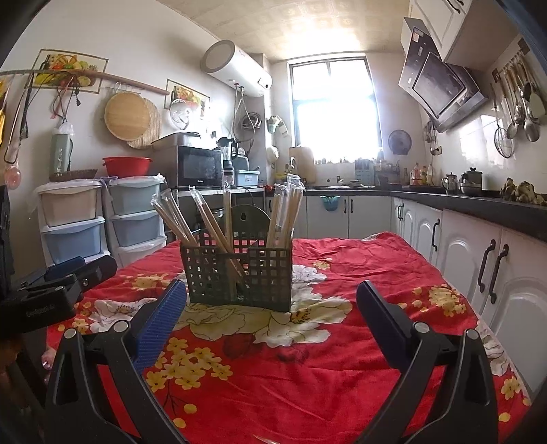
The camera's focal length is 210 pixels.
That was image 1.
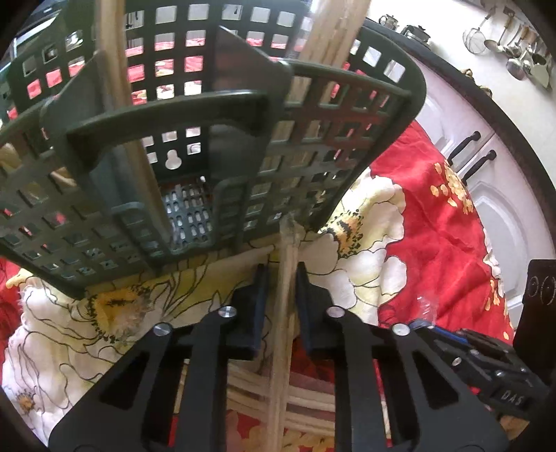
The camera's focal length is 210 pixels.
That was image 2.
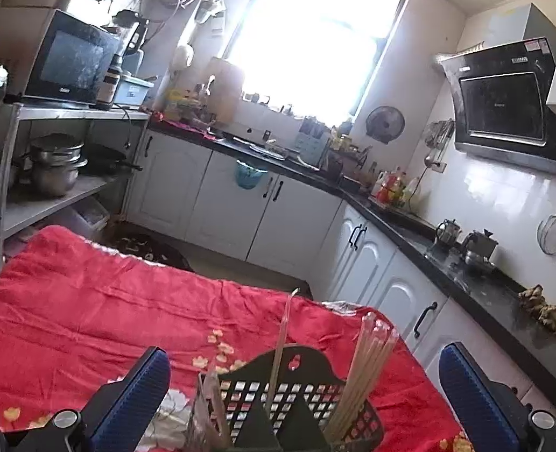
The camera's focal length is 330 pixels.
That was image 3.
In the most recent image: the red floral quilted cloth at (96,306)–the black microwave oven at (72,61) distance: 2.6 ft
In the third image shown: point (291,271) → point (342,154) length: 3.1 ft
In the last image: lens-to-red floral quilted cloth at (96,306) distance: 1.4 ft
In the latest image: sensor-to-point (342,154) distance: 7.7 ft
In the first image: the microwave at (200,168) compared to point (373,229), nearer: The microwave at (200,168)
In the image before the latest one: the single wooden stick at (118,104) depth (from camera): 0.2 ft
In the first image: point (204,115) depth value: 5.7 ft
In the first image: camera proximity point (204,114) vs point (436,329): Point (436,329)
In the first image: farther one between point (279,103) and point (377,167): Point (279,103)
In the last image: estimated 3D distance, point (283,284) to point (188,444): 6.0 ft
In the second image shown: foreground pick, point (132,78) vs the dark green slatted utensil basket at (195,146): The dark green slatted utensil basket at (195,146)
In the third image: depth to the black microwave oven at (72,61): 2.6 ft
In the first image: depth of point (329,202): 6.1 ft
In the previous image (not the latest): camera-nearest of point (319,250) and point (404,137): Point (319,250)
